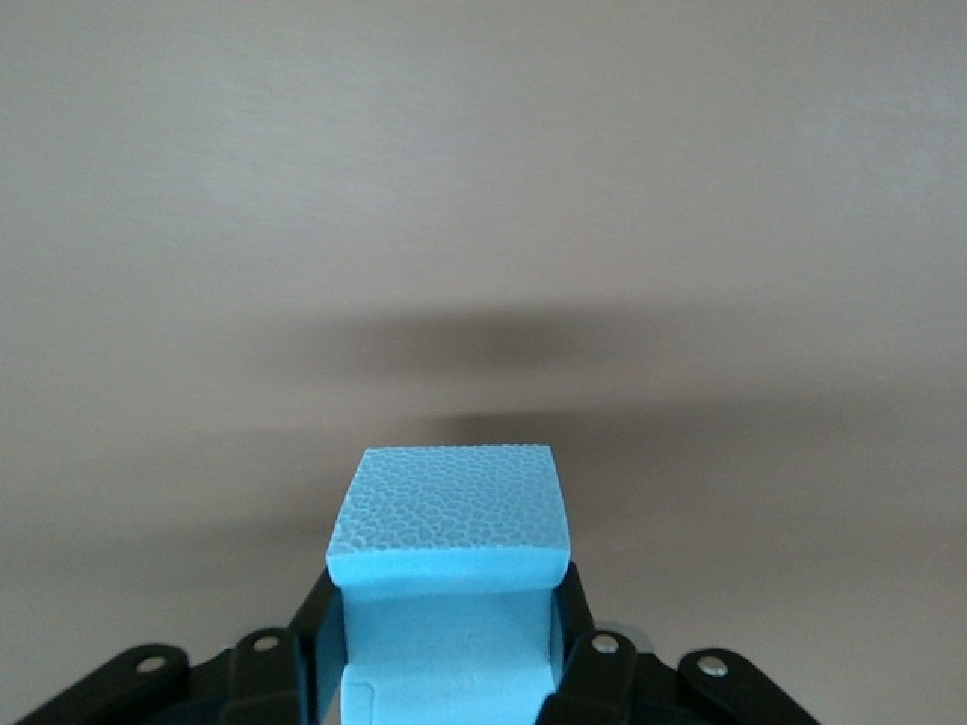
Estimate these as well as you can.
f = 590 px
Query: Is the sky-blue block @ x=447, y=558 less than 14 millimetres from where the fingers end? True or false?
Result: false
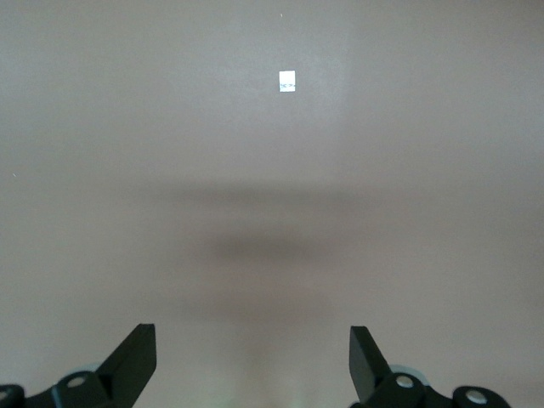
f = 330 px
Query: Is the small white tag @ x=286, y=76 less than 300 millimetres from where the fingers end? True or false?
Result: false
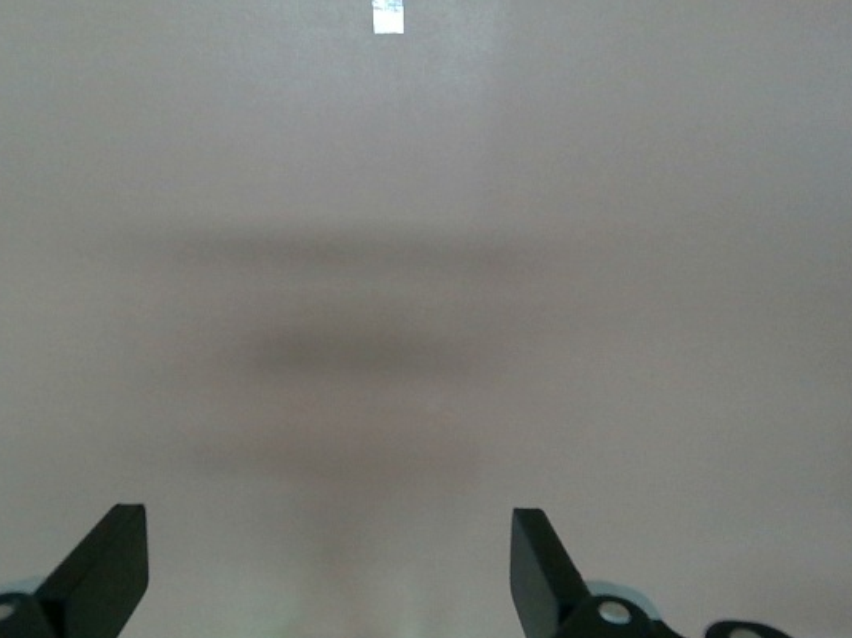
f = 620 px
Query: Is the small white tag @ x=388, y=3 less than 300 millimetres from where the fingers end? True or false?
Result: false
